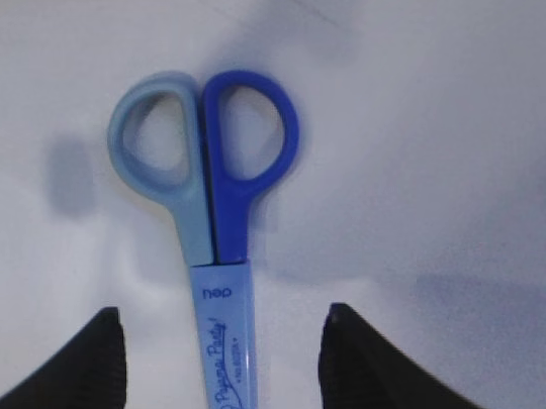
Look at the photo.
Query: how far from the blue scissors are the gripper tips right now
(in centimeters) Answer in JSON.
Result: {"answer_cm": 3.7}
